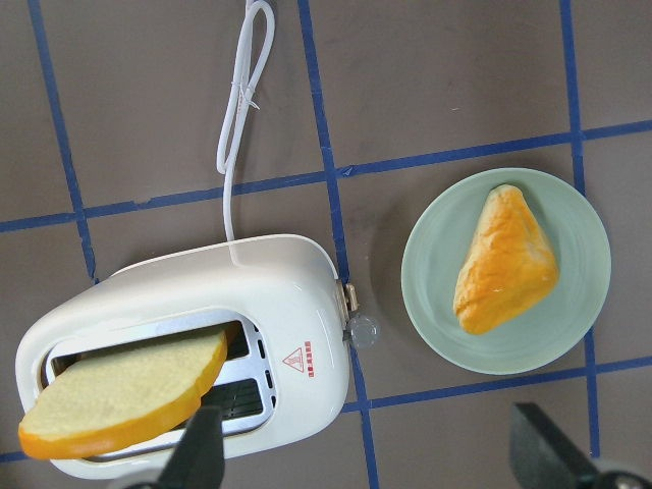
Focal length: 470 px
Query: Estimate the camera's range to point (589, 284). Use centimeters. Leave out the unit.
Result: 45.7
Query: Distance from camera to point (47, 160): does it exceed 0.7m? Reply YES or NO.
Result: NO
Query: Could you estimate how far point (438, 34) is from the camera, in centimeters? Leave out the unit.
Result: 43.3
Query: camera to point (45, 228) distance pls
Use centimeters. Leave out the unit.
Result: 45.4
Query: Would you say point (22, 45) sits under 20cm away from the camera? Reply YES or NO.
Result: NO
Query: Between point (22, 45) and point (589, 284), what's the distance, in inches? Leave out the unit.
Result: 22.7
